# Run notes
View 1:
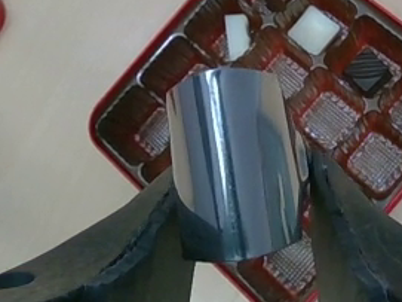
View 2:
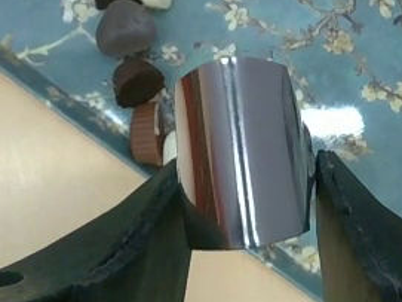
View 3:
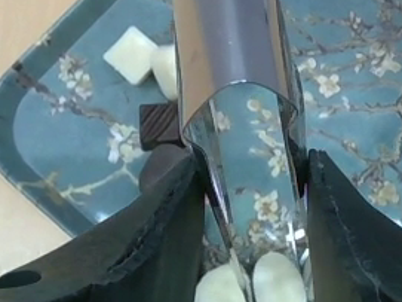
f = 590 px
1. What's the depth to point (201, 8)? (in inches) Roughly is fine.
Approximately 6 inches
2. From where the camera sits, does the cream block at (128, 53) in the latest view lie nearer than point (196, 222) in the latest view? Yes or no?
No
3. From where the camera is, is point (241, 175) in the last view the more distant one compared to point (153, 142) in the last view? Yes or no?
No
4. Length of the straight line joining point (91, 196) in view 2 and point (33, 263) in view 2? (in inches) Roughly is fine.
Approximately 10 inches
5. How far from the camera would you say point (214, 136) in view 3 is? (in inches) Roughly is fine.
Approximately 5 inches
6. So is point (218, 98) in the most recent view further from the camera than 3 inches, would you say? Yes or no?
Yes
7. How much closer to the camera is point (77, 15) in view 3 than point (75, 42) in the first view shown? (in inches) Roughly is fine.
4 inches
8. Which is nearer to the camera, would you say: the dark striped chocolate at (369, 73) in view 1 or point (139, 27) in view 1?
The dark striped chocolate at (369, 73) in view 1
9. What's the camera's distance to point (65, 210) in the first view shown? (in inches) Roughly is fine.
Approximately 18 inches
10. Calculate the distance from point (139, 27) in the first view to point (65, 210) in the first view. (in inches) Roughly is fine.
Approximately 6 inches
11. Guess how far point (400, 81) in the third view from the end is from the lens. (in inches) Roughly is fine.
Approximately 14 inches
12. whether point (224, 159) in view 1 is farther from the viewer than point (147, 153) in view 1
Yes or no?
No
